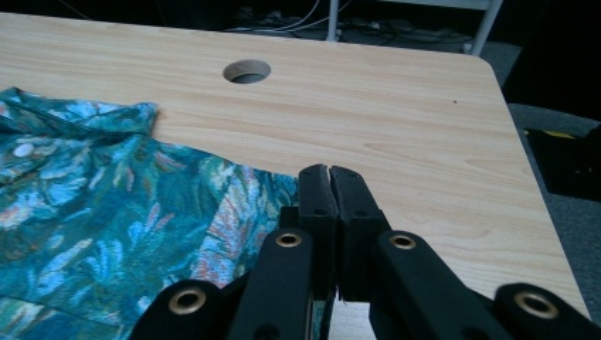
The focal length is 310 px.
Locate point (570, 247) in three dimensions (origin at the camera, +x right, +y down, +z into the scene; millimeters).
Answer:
(814, 233, 920)

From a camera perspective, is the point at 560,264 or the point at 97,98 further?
the point at 97,98

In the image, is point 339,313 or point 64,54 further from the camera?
point 64,54

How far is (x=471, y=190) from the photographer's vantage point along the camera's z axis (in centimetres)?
21.0

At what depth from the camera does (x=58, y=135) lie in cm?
23.4

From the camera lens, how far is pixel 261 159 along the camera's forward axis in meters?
0.233

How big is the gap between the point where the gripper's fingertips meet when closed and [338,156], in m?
0.125

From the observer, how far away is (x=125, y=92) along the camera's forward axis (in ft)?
0.976

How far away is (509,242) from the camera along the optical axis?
18.3 centimetres

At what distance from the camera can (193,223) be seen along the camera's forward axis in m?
0.187

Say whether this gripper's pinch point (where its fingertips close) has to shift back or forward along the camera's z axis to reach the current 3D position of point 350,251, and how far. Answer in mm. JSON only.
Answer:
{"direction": "back", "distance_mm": 37}

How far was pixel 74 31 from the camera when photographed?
0.396 m

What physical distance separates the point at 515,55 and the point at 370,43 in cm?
73.9

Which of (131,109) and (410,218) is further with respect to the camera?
(131,109)

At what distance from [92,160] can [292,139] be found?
14.7 cm

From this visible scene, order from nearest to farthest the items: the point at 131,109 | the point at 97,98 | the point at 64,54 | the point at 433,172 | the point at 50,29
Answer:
the point at 433,172
the point at 131,109
the point at 97,98
the point at 64,54
the point at 50,29

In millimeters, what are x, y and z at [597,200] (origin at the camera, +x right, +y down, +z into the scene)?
(997, 103, 1027)

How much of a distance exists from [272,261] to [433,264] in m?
0.032

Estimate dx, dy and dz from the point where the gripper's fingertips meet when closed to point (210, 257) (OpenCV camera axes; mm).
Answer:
(-58, 42, 59)

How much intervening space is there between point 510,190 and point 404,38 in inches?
68.13

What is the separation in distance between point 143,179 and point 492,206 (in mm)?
232

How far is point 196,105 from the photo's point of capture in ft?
0.923

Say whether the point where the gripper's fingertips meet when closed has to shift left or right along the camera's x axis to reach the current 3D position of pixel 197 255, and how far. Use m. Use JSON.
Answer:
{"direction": "left", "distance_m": 0.066}

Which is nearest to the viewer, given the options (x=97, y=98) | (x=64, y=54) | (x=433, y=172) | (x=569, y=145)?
(x=433, y=172)

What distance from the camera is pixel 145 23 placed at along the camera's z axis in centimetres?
131.5

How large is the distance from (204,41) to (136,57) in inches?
3.10

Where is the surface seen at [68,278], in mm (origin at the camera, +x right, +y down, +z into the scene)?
(-126, 59, 167)
